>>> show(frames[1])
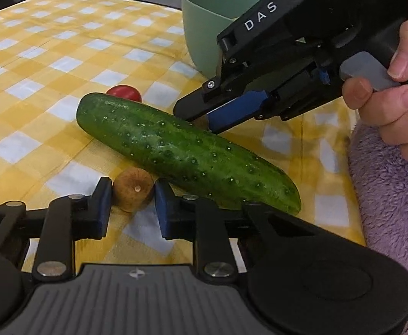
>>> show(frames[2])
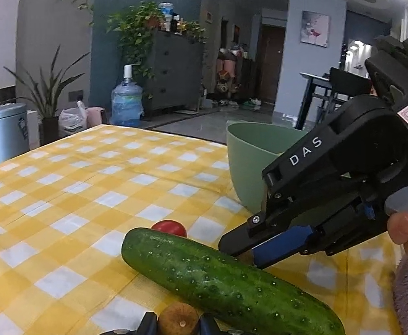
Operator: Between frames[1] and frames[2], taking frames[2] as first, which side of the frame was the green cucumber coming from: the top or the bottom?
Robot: the bottom
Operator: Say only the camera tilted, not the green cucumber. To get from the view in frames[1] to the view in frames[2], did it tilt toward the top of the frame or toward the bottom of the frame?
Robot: toward the top of the frame
